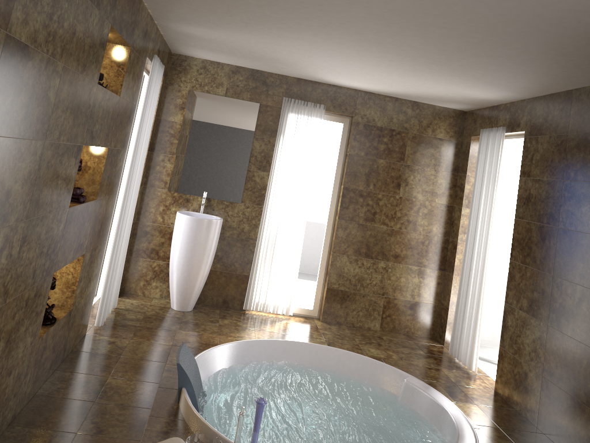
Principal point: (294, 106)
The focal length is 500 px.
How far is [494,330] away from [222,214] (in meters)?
3.00

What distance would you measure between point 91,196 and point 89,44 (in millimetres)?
1239

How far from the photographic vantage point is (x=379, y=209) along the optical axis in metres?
5.41

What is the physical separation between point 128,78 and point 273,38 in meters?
1.16

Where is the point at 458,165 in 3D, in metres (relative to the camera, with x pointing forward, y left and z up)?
(5.58, -1.83, -0.66)

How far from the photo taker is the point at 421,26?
3.07 m

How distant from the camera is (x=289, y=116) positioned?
5358 millimetres

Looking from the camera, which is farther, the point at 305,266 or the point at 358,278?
the point at 305,266

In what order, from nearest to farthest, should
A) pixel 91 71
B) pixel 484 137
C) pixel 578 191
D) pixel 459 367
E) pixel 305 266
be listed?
pixel 91 71
pixel 578 191
pixel 459 367
pixel 484 137
pixel 305 266

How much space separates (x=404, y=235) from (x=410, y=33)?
115 inches

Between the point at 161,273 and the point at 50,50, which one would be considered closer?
the point at 50,50

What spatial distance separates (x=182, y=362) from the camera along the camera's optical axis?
2.86 m

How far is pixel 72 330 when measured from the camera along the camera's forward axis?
337 centimetres

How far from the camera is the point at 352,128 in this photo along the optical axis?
18.0 ft

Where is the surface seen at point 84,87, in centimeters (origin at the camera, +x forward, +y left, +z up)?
(265, 112, 10)

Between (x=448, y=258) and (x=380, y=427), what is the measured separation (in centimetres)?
269

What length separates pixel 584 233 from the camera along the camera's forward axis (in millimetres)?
3473

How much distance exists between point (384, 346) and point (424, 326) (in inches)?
29.9

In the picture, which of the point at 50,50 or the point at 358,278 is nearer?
the point at 50,50

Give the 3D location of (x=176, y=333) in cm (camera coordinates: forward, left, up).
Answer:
(380, 91, -173)

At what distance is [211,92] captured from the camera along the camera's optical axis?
17.5ft

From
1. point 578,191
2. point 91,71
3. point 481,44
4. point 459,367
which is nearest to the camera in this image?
point 91,71

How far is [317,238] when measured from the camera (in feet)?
25.7
